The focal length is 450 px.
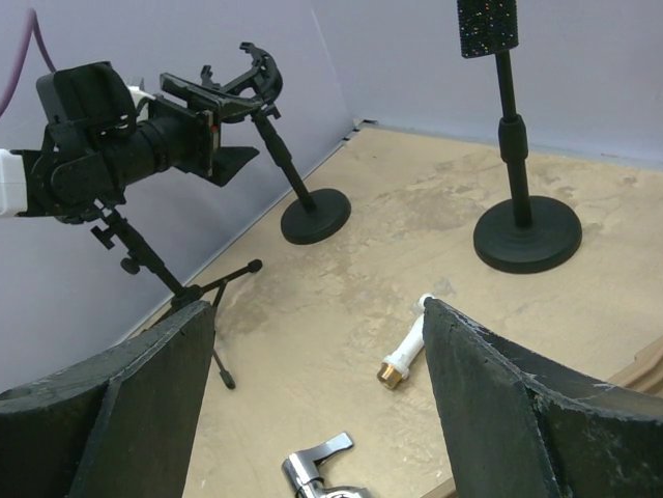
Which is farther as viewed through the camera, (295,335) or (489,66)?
(489,66)

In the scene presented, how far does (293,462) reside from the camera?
384 mm

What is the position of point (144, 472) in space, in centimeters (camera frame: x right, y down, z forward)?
(-3.8, 4.5, 8.8)

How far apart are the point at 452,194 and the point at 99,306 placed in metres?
0.54

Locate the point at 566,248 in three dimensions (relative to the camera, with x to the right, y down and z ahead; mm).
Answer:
(236, 0, 458)

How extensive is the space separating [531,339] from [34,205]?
457 millimetres

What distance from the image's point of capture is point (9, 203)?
359 millimetres

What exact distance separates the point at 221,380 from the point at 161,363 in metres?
0.45

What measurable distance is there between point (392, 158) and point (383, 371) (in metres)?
0.39

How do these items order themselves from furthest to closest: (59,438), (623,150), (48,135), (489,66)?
(489,66) → (623,150) → (48,135) → (59,438)

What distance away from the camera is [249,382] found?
50.2cm

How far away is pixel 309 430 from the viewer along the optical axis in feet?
1.42

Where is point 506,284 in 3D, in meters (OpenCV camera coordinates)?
(0.180, 0.037, 0.470)

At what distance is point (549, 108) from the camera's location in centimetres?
58.1

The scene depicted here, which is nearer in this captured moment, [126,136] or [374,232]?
[126,136]

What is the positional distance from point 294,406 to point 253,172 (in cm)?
44.4

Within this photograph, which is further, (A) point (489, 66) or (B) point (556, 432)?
(A) point (489, 66)

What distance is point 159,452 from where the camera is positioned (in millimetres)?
97

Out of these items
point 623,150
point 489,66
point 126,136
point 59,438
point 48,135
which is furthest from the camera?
point 489,66

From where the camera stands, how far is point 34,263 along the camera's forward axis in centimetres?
59.6

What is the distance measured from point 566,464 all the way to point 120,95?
466mm

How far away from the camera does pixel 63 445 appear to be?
0.206 feet

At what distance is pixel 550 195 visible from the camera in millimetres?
536
